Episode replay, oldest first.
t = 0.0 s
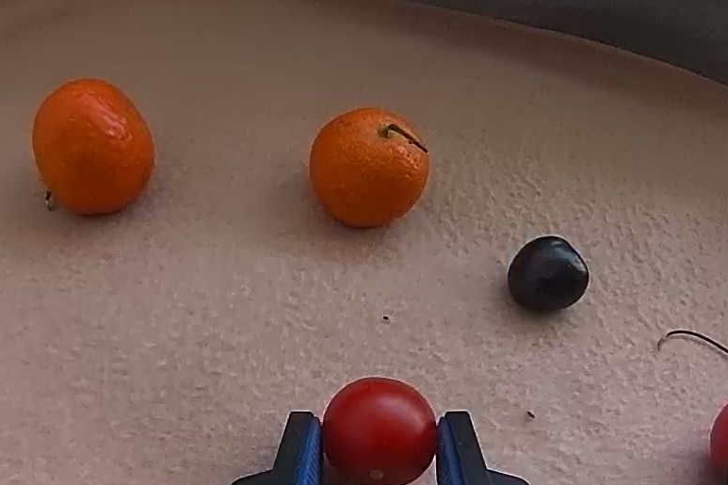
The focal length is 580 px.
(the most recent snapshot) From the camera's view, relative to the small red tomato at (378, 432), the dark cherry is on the right.
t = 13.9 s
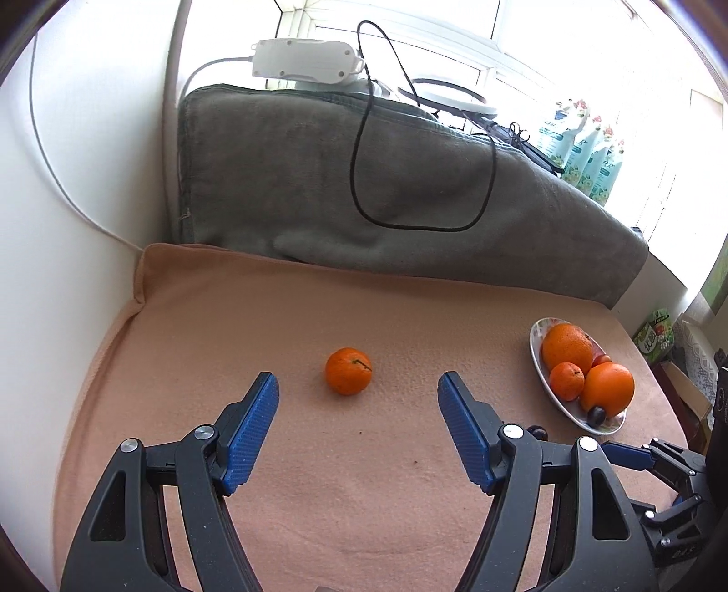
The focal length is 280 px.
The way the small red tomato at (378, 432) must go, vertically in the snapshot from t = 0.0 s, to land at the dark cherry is up.
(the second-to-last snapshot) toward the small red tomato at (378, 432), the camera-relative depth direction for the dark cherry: closer
